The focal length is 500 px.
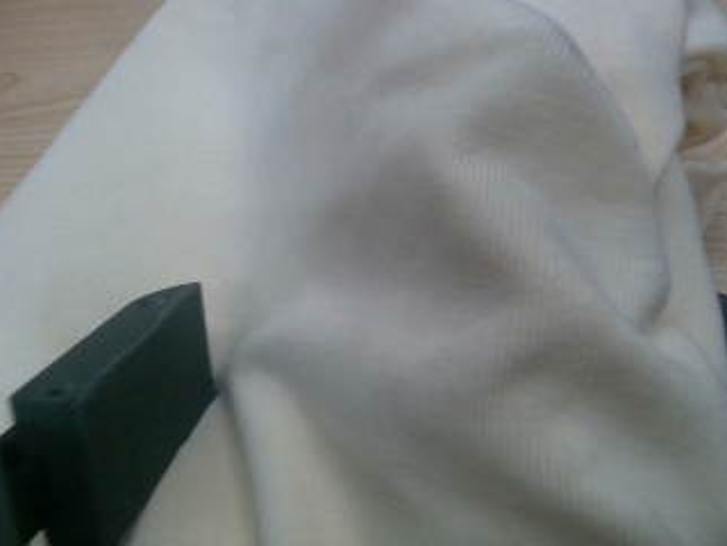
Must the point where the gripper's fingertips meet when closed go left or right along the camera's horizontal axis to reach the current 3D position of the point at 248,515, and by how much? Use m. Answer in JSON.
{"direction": "left", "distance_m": 0.032}

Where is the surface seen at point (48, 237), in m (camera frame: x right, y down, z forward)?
(-0.076, -0.008, 0.122)

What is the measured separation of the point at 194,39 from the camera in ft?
0.54

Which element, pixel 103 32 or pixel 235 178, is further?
pixel 103 32

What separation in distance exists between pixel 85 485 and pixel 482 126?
0.08 m

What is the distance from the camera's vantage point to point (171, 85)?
15.8 centimetres

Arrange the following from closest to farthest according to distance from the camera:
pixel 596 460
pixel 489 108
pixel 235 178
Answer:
pixel 596 460 < pixel 489 108 < pixel 235 178

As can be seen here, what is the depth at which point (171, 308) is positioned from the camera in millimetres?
81

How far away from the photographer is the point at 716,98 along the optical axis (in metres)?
0.09

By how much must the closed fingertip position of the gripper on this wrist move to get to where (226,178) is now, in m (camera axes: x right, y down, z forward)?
(-0.051, -0.032, 0.023)

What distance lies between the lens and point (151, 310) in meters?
0.08

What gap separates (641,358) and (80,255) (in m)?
0.12

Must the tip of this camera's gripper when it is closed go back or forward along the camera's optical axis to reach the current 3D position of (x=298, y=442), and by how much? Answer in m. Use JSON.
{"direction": "back", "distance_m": 0.035}

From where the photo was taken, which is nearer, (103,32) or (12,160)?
(12,160)

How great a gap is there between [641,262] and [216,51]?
0.479 feet

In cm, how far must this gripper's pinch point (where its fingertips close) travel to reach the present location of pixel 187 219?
6.0

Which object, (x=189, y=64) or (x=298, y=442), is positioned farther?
(x=189, y=64)

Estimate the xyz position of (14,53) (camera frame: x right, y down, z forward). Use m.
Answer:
(-0.130, -0.082, 0.190)

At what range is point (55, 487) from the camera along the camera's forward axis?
0.06m

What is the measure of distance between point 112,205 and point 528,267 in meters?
0.11

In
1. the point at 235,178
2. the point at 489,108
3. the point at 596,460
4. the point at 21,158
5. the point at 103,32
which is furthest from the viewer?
the point at 103,32

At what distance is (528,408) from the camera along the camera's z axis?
0.195 feet

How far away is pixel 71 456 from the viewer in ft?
0.21

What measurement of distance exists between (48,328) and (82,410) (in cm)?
5.1

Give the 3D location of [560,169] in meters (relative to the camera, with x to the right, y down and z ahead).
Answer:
(0.030, -0.016, 0.075)

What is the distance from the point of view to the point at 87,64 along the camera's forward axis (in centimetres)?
18.0
